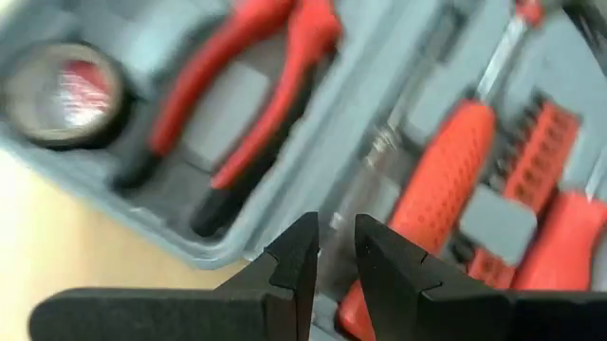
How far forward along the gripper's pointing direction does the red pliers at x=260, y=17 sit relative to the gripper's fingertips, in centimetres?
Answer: around 4.4 cm
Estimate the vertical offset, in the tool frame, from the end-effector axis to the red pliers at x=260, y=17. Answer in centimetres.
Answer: up 7.3 cm
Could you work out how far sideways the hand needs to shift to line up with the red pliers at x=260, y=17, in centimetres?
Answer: left 2.9 cm
